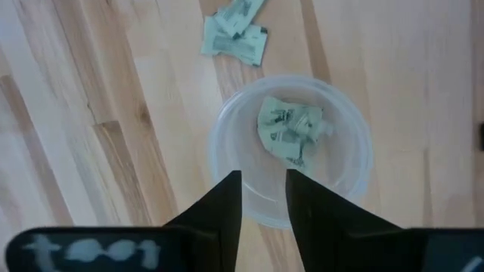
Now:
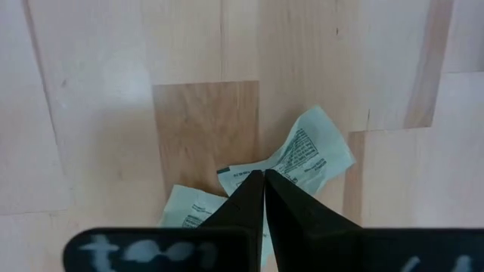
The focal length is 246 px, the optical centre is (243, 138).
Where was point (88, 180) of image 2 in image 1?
[174, 30]
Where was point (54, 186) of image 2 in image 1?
[161, 36]
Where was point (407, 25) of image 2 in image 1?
out of view
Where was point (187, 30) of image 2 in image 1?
out of view
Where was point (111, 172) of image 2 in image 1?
[183, 24]
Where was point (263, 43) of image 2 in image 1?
out of view
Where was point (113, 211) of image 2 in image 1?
[186, 46]
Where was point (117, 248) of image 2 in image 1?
on the gripper
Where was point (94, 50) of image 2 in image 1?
out of view
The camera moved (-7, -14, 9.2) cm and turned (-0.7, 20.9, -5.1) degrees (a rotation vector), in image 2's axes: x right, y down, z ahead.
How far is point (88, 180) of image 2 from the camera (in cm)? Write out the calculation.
Match in image 1: (174, 30)
Lens distortion: small
With the camera's turn undone = (174, 30) rotated by (0.7, -20.9, 5.1) degrees = (73, -6)
Parallax in y = -6 - 180 = -186 px
Pixels from centre = -6 - 138 = -144 px
Depth = (focal length * move down - pixels from centre * move ahead) / parallax = (246 * (-14) - (-144) * 9.2) / (-186) = (-3444 - (-1324.8)) / (-186) = -2119.2 / (-186) = 11.4 cm
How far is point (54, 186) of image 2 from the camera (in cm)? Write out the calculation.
Match in image 1: (161, 36)
Lens distortion: small
With the camera's turn undone = (161, 36) rotated by (0.7, -20.9, 5.1) degrees = (54, -3)
Parallax in y = -3 - 186 = -189 px
Pixels from centre = -3 - 138 = -141 px
Depth = (focal length * move down - pixels from centre * move ahead) / parallax = (246 * (-14) - (-141) * 9.2) / (-189) = (-3444 - (-1297.2)) / (-189) = -2146.8 / (-189) = 11.4 cm
